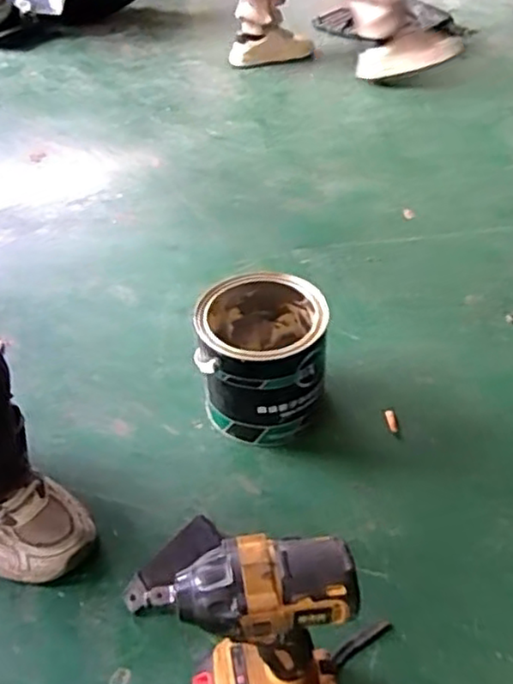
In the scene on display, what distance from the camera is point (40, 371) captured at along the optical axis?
0.95 metres

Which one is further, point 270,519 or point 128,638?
point 270,519

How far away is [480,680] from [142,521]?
379mm

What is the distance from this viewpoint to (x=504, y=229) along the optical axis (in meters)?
1.17

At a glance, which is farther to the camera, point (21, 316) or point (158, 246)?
point (158, 246)

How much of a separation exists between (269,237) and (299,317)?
0.34 m

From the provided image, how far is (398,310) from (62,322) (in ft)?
1.73

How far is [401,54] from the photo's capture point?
158.0 centimetres

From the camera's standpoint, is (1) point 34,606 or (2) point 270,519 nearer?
(1) point 34,606

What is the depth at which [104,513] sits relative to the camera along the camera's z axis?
78.5 cm

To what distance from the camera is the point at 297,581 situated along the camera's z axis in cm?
46.6

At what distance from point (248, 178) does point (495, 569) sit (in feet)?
2.88

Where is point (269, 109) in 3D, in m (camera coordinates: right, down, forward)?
(0.032, -0.561, 1.585)

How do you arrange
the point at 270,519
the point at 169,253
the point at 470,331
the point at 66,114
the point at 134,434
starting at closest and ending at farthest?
the point at 270,519 < the point at 134,434 < the point at 470,331 < the point at 169,253 < the point at 66,114

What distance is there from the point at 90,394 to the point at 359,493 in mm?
390

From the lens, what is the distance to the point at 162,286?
1089 millimetres

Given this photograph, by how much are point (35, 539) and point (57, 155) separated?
3.175 feet

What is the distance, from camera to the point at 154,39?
6.340 feet

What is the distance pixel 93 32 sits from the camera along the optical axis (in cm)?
205.2

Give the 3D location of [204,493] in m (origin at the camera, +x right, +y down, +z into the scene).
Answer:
(-0.063, 0.180, 0.804)

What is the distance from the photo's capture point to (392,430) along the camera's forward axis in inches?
34.24

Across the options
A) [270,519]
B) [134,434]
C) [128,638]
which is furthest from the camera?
[134,434]

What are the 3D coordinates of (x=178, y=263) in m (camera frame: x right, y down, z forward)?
(-0.131, -0.132, 1.114)
